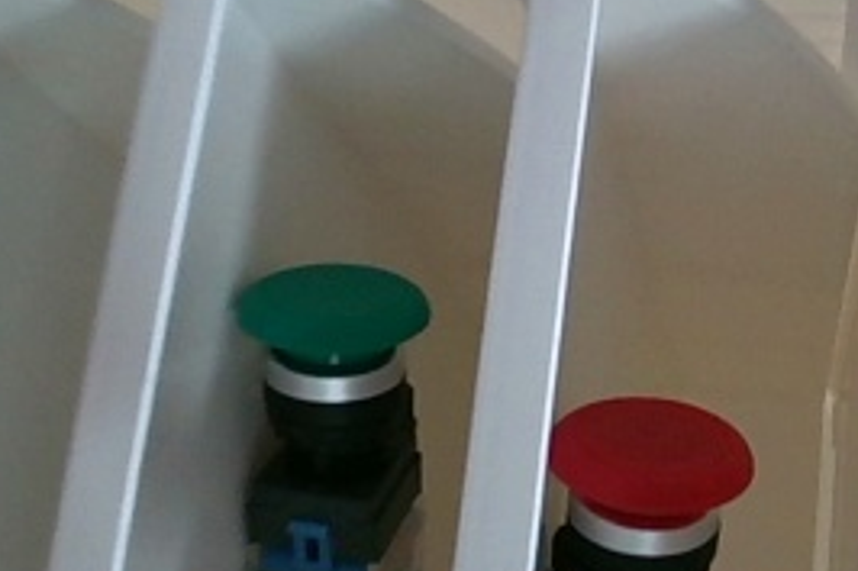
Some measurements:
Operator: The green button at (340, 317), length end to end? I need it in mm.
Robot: 36 mm
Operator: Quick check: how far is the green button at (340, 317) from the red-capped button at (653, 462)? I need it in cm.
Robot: 6.8 cm
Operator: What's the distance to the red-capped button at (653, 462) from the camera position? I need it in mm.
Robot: 225 mm
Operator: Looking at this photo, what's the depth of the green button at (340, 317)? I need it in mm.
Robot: 245 mm
